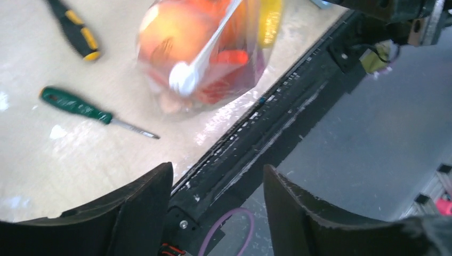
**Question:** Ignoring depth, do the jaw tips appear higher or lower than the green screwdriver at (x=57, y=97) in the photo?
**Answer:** Lower.

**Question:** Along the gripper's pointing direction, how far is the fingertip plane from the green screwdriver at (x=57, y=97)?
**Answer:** 145 millimeters.

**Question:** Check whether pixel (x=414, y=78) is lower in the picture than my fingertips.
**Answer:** No.

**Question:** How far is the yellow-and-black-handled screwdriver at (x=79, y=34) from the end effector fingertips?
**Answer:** 273 millimeters.

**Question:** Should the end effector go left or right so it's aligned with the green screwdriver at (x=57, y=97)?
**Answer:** Left.

